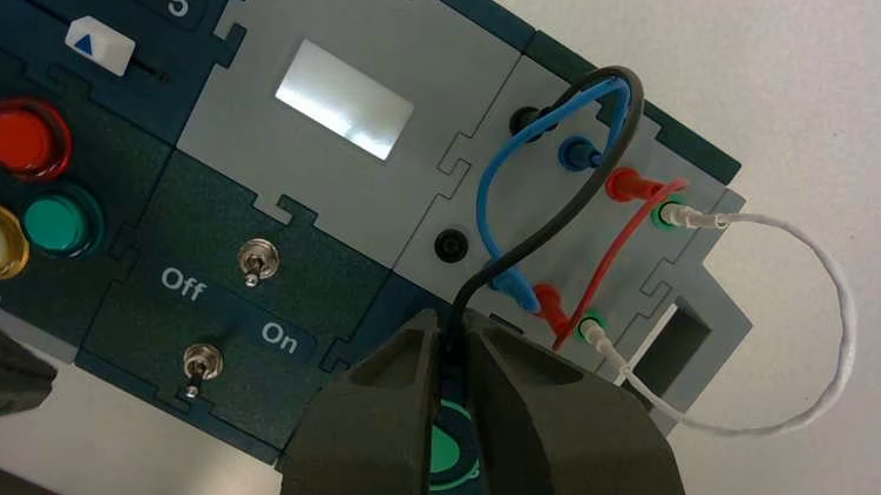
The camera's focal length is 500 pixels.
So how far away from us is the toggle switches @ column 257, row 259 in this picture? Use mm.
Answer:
Approximately 203 mm.
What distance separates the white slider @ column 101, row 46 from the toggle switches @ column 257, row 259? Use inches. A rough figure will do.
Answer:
Approximately 4 in.
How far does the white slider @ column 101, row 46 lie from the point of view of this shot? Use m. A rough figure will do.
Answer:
Approximately 0.17 m.
